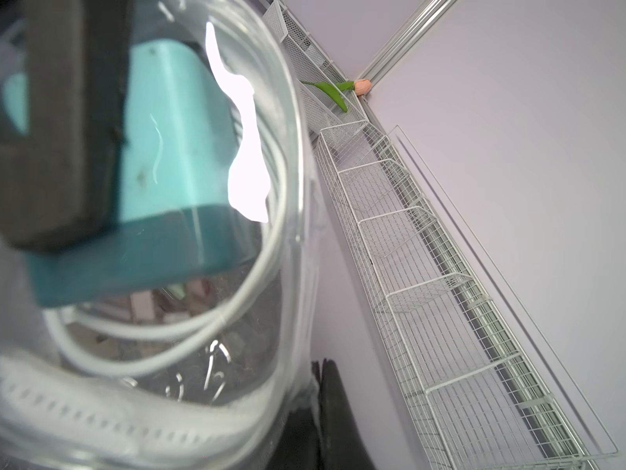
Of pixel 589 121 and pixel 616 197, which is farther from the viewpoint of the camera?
pixel 589 121

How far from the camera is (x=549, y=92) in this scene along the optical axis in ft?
1.34

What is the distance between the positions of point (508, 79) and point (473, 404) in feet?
1.67

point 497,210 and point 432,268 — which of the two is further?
point 432,268

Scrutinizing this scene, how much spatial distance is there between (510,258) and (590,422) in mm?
192

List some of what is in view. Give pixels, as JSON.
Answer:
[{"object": "coiled white cable", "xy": [183, 326]}, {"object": "teal plug adapter", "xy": [166, 141]}]

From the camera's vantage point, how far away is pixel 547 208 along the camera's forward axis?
1.234 ft

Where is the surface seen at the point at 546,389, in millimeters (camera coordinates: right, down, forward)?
(294, 181, 330)

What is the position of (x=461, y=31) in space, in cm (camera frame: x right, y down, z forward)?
(31.8, -40.8, 55.0)

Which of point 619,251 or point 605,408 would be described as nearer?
point 605,408

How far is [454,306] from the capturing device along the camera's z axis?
0.44 m

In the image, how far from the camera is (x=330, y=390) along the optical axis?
0.253 ft

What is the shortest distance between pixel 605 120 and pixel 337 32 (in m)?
0.51

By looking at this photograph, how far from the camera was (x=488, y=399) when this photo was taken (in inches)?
14.89

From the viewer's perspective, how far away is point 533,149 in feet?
1.33

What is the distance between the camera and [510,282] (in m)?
0.39

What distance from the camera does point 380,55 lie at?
0.66m

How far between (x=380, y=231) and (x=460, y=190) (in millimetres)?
170
